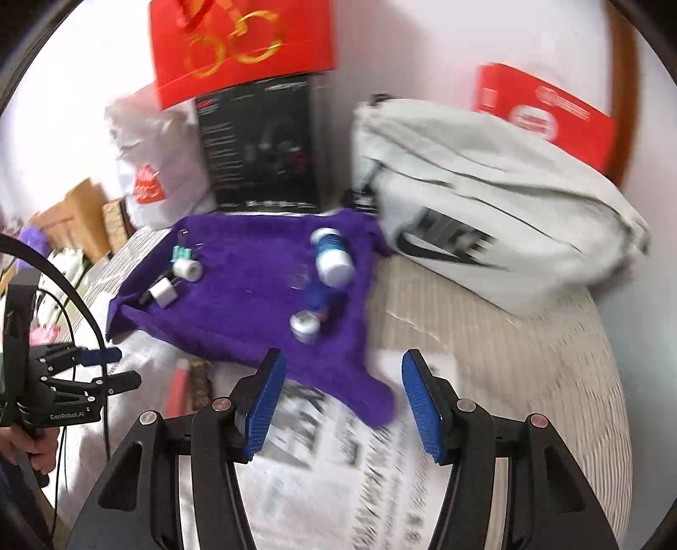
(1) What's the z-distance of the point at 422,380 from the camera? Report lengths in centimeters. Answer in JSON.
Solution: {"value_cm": 9.2}
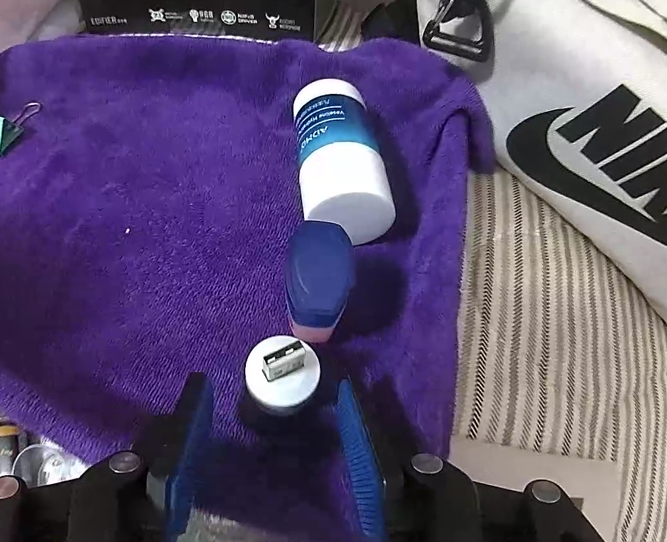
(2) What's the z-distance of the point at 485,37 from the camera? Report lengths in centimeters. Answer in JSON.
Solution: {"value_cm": 15.6}
